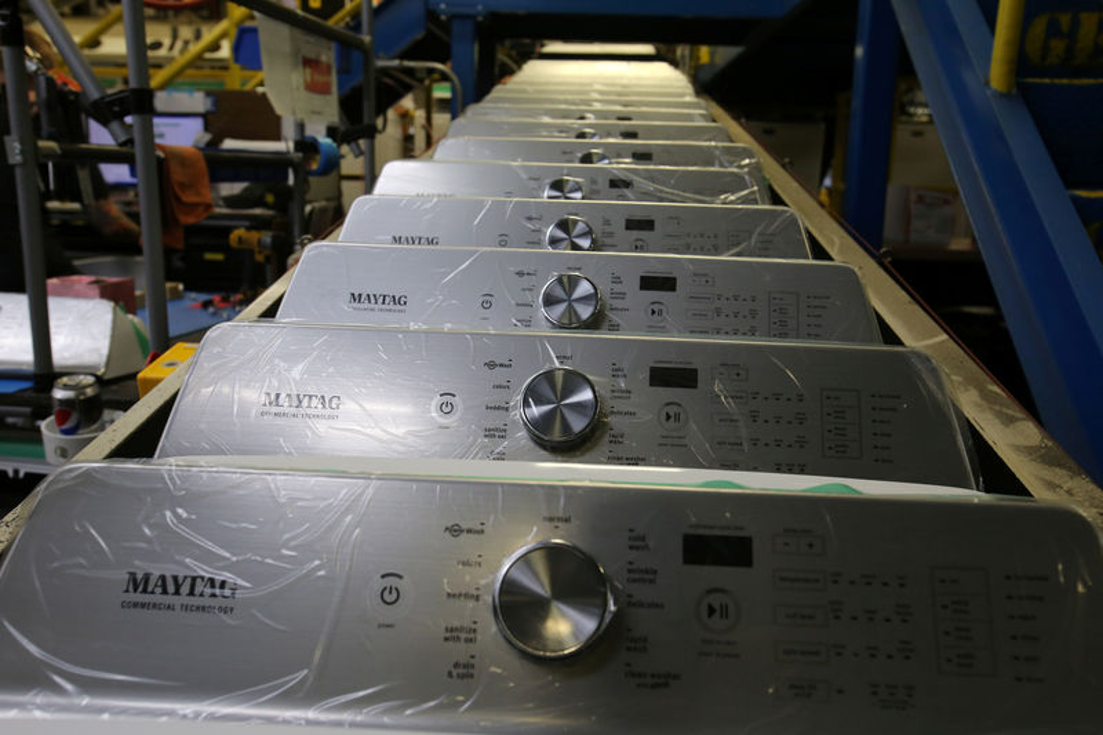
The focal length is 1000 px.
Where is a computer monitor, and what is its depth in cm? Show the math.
Pixel: (160, 135)
Edge pixels: (99, 164), (201, 119)
Apparent span = √((201 - 99)² + (164 - 119)²) = 111 px
True span ≈ 36.0 cm
Depth = focal length · true span / apparent span = 1000 · 36.0 / 111 = 324.3 cm
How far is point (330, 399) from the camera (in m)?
0.896
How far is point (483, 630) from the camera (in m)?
0.663
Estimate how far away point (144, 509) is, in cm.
69.1
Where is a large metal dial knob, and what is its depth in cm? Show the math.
Pixel: (552, 600)
Edge pixels: (494, 601), (614, 599)
Apparent span = √((614 - 494)² + (601 - 599)²) = 120 px
True span ≈ 7.9 cm
Depth = focal length · true span / apparent span = 1000 · 7.9 / 120 = 65.8 cm
